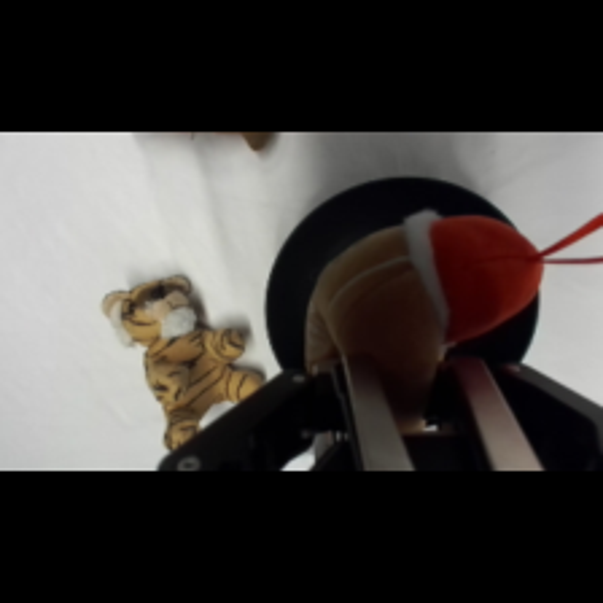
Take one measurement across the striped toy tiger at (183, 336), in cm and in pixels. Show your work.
Actual size ~ 11.5 cm
Edge pixels: (158, 282), (215, 404)
Size in pixels = sqrt((215 - 158)**2 + (404 - 282)**2) = 135 px
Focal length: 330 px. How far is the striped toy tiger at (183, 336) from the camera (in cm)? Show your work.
Distance from the camera = focal length * actual size / size in pixels = 330 * 11.5 / 135 = 28.1 cm
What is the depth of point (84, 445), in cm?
36.1
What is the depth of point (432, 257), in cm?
11.4
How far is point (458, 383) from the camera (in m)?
0.100
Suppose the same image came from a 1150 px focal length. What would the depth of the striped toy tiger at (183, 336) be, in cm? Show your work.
Distance from the camera = focal length * actual size / size in pixels = 1150 * 11.5 / 135 = 98.0 cm
